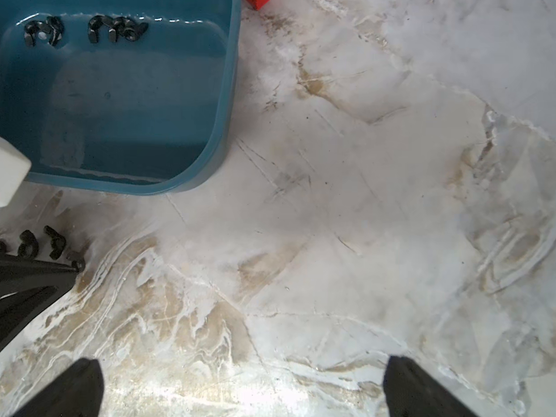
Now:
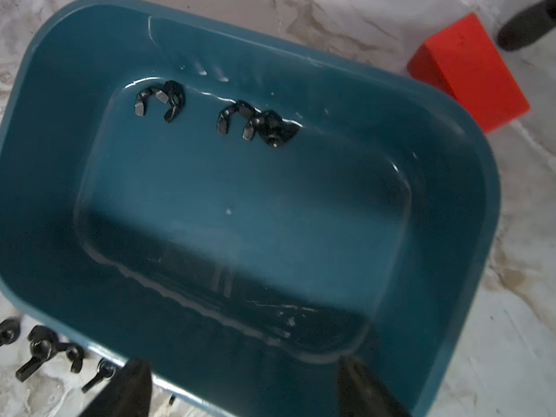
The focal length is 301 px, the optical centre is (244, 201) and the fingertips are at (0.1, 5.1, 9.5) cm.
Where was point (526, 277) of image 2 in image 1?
[323, 83]
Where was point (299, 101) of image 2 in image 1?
out of view
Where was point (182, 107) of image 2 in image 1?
[62, 32]
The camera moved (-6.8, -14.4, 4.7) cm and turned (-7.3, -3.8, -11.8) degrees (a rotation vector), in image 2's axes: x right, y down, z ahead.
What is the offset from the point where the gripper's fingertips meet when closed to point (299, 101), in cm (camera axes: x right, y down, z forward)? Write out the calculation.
In image 1: out of view, so can't triangulate
Estimated depth ≈ 18.2 cm
Right of the camera ≈ 3.3 cm
Down from the camera ≈ -5.6 cm
From the fingertips = (right, down, depth) − fingertips = (3.3, -5.6, 18.2) − (0.1, 5.1, 9.5) = (3.2, -10.7, 8.7) cm
Between the fingers? no
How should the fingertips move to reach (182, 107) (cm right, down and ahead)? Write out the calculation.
In image 1: (62, 32)
Lens distortion: small
With the camera's turn undone = (62, 32) rotated by (7.3, 3.8, 11.8) degrees = (117, -50)
Parallax in y = -50 − 107 = -157 px
Pixels from centre = -50 − 201 = -251 px
Depth = (focal length × move down − pixels from centre × move ahead) / parallax = (301 × (-14.4) − (-251) × 4.7) / (-157) = (-4334.4 − (-1179.7)) / (-157) = -3154.7 / (-157) = 20.1 cm
Right of the camera ≈ -4.2 cm
Down from the camera ≈ -5.8 cm
From the fingertips = (right, down, depth) − fingertips = (-4.2, -5.8, 20.1) − (0.1, 5.1, 9.5) = (-4.3, -10.9, 10.6) cm
Between the fingers? no
